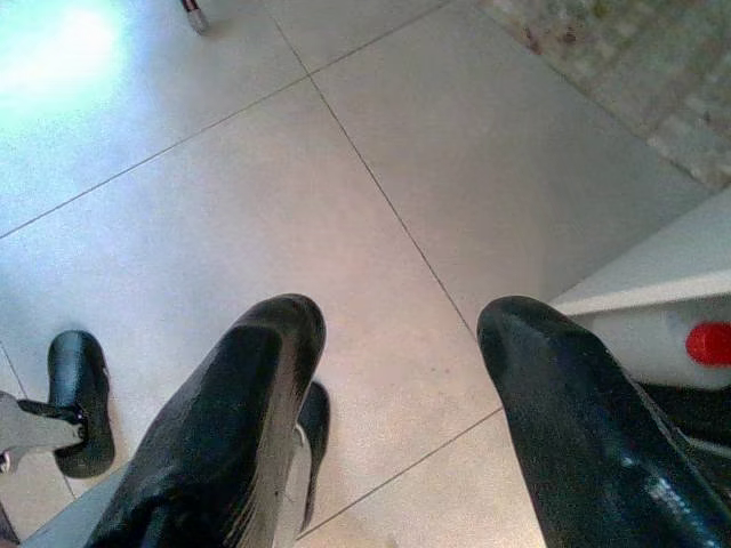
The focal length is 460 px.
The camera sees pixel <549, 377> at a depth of 0.07 metres.
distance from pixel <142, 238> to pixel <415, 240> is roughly 0.40 metres
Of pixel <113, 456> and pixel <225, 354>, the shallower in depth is pixel <225, 354>.
